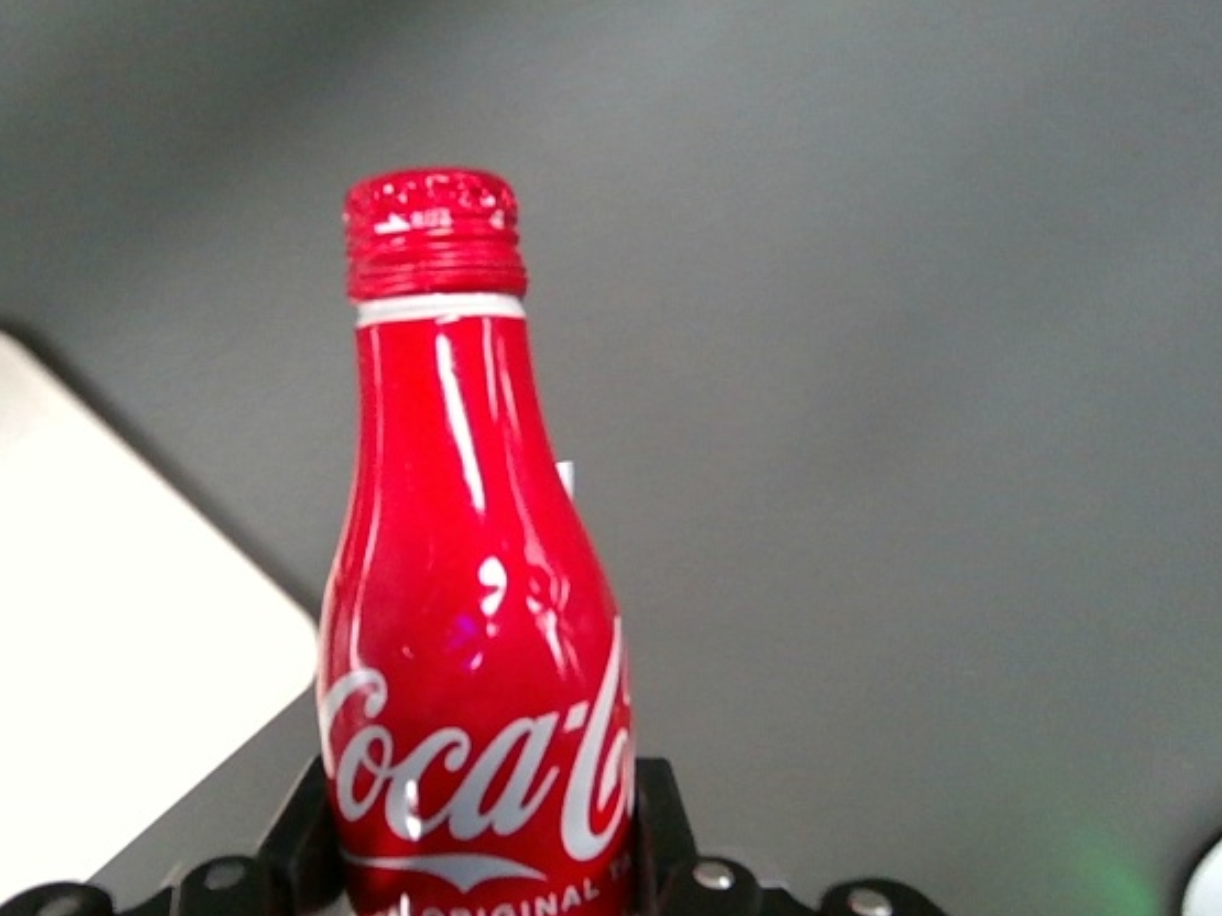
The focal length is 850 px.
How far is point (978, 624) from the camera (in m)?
0.526
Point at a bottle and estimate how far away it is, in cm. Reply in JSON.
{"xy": [472, 659], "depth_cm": 11.5}
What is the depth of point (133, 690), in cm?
49.0
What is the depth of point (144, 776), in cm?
50.5
